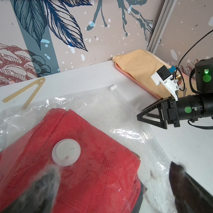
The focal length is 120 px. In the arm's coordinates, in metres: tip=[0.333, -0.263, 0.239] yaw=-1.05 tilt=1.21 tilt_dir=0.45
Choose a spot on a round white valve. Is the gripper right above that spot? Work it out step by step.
Round white valve: pixel (66, 151)
Going straight down, the gripper lands at: (98, 197)
Error right in the image ≈ -0.070 m
Error up in the image ≈ 0.067 m
Image right, in the arm's axes = (cos(yaw), sin(yaw)) = (cos(-1.05), sin(-1.05)) = (0.498, -0.867)
Image up, in the arm's axes = (-sin(yaw), cos(yaw)) = (0.867, 0.498)
Move = error right * image right + error up * image up = -0.070 * (0.498, -0.867) + 0.067 * (0.867, 0.498) = (0.023, 0.094) m
Goal = tip + move = (0.333, -0.263) + (0.023, 0.094) = (0.356, -0.169) m
Length of the move = sqrt(0.023^2 + 0.094^2) = 0.097 m
Lined up (within 0.02 m)? 0.097 >= 0.02, so no
